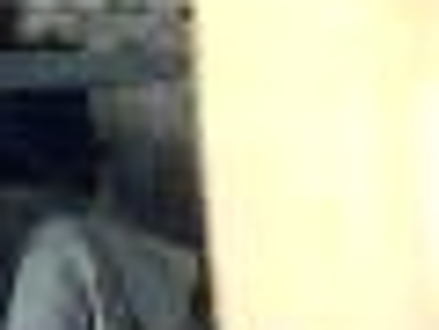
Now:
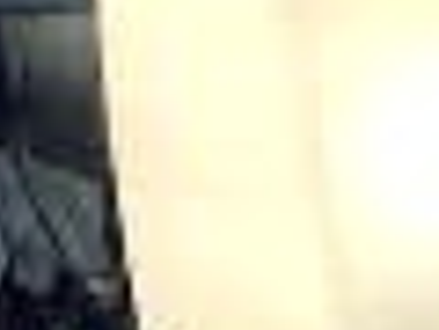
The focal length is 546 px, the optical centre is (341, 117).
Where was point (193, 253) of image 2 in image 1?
out of view
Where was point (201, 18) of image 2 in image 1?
[313, 292]
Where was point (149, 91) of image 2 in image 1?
out of view
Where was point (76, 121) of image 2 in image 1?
[162, 176]
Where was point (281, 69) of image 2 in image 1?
out of view
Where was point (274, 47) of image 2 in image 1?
out of view
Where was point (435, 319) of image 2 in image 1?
out of view
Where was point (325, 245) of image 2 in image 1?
out of view
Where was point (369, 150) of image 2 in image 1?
out of view
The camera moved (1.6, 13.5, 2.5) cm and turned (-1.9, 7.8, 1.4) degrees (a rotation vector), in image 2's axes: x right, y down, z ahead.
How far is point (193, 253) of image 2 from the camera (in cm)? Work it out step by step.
Match in image 1: out of view, so can't triangulate
Depth ≈ 28.6 cm
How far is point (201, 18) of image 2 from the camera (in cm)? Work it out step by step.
Match in image 1: (313, 292)
Lens distortion: small
Corrected for the turn = (313, 292) rotated by (1.9, -7.8, -1.4) degrees = (242, 276)
Parallax in y = 276 - 18 = 258 px
Pixels from centre = 276 - 117 = 159 px
Depth = (focal length · move down - pixels from centre · move ahead) / parallax = (546 · 13.5 - 159 · 2.5) / 258 = (7371 - 397.5) / 258 = 6973.5 / 258 = 27.0 cm
